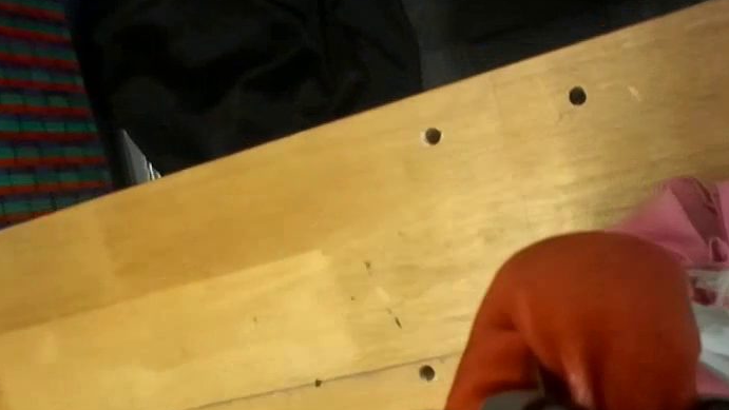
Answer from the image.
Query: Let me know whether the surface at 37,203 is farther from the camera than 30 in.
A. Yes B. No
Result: A
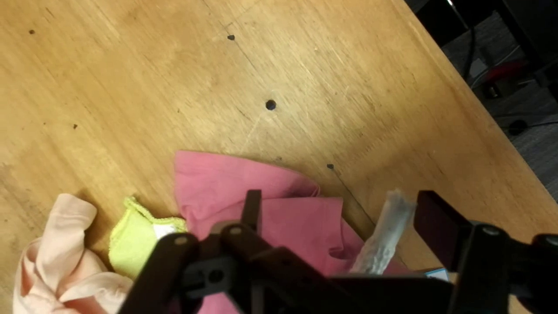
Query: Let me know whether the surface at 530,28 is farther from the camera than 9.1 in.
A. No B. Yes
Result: B
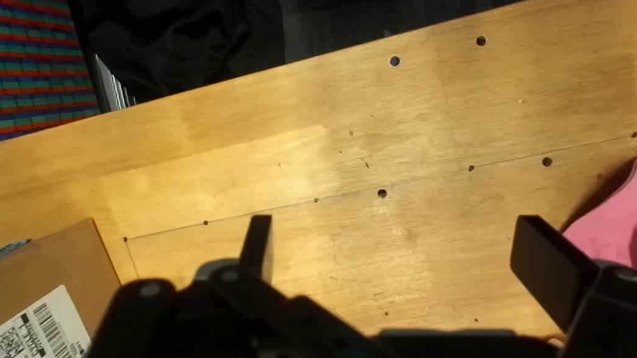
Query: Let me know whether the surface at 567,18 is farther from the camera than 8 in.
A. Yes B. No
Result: A
